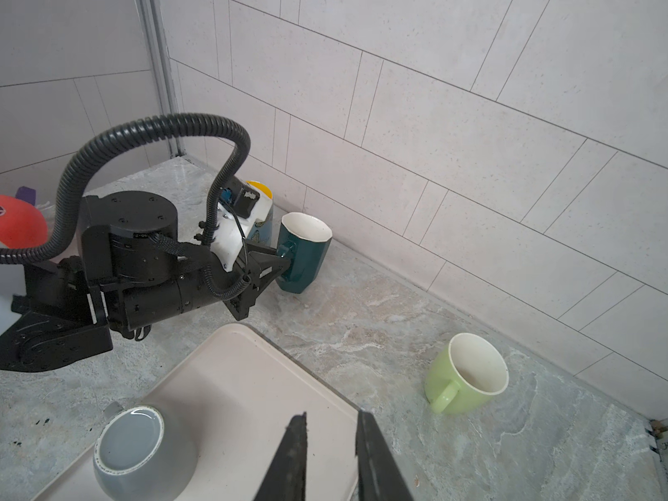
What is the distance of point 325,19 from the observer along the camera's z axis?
46.7 centimetres

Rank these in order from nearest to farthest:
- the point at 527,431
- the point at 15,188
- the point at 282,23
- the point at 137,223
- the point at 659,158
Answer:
the point at 137,223 < the point at 659,158 < the point at 527,431 < the point at 282,23 < the point at 15,188

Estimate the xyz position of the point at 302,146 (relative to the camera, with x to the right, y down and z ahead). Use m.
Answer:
(-0.066, -0.199, 0.601)

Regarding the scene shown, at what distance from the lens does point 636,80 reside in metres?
0.34

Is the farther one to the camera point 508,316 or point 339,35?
point 508,316

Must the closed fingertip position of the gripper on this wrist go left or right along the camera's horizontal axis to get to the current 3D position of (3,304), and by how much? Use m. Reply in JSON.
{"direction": "left", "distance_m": 0.214}

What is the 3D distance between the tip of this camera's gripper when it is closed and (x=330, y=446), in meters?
0.32

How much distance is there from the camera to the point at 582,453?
1.367ft

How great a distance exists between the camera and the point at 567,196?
418mm

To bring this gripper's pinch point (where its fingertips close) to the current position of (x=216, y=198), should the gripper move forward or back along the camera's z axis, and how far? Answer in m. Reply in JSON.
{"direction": "forward", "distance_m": 0.159}

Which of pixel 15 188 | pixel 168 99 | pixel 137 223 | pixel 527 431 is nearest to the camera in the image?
pixel 137 223

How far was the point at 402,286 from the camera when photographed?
58.4 cm

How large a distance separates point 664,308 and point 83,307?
728mm

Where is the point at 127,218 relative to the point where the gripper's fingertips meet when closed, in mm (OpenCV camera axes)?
(-157, -79, 126)

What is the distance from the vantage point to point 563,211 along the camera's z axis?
429 millimetres

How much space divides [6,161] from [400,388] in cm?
78.2

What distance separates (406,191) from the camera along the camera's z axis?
53.6cm

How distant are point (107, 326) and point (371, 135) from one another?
0.46 metres

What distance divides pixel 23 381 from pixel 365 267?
21.15 inches

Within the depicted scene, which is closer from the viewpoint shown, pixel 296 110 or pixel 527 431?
pixel 527 431

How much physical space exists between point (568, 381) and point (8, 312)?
2.462 ft

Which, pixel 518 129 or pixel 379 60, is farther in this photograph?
pixel 379 60

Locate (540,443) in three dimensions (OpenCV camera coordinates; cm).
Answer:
(31.7, 27.6, 41.4)

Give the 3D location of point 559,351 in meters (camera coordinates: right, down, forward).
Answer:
(0.432, 0.183, 0.531)

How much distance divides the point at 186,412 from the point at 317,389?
17.1 cm

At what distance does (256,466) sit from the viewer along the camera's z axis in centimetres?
32.0

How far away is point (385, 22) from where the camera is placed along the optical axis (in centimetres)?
42.9
